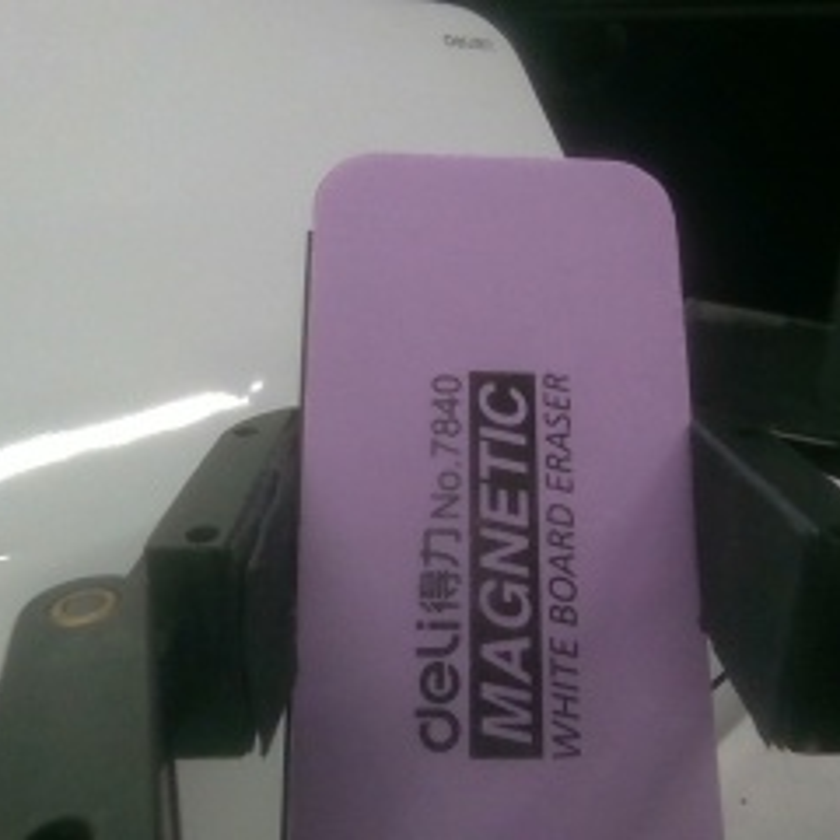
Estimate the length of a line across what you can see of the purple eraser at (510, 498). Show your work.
Actual span ≈ 4.5 cm
Opposite edges: (302, 498), (687, 498)
Apparent span = 687 - 302 = 385 px
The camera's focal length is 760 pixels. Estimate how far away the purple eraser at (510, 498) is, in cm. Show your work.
Depth = focal length · actual span / apparent span = 760 · 4.5 / 385 = 8.9 cm
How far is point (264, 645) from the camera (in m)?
0.07
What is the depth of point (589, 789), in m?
0.08
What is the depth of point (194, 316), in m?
0.22
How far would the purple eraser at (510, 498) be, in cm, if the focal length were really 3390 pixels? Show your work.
Depth = focal length · actual span / apparent span = 3390 · 4.5 / 385 = 39.6 cm
